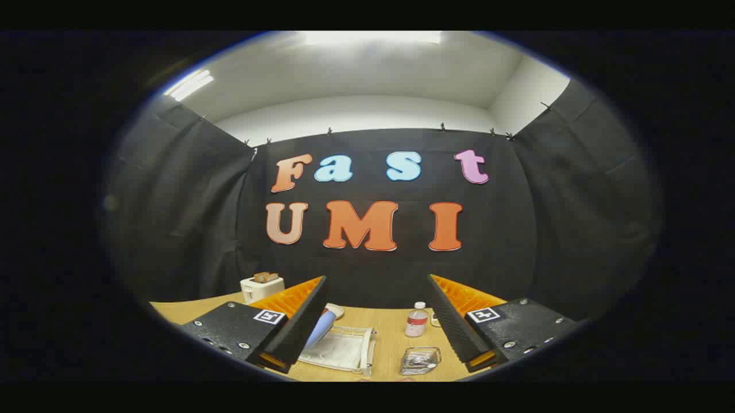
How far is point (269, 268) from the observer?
87.6cm

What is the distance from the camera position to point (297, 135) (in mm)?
1387

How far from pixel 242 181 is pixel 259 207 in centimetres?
26.4

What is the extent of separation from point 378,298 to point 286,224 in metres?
0.625

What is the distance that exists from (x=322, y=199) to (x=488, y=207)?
82.6cm

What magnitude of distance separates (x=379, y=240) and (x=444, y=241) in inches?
11.39

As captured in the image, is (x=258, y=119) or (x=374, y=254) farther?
(x=258, y=119)

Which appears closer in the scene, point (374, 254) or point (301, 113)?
point (374, 254)

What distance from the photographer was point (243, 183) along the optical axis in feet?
3.246

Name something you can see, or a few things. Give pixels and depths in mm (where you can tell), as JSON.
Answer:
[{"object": "small plastic water bottle", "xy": [417, 319]}, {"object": "white dish rack", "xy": [344, 347]}, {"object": "wooden table", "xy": [390, 338], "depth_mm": 520}, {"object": "pale blue plate", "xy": [320, 328]}, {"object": "white toaster", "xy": [262, 287], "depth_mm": 571}, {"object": "small clear basket", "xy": [420, 360]}]

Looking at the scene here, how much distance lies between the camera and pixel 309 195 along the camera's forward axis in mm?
927

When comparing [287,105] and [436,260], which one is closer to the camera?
[436,260]

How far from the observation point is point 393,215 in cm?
84.3

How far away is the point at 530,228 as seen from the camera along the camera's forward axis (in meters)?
0.727

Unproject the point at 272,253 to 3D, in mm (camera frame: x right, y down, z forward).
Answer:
(-544, 243, 892)

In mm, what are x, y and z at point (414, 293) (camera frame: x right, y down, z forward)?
(183, 408, 759)

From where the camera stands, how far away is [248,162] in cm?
104.9

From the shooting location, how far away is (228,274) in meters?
0.778
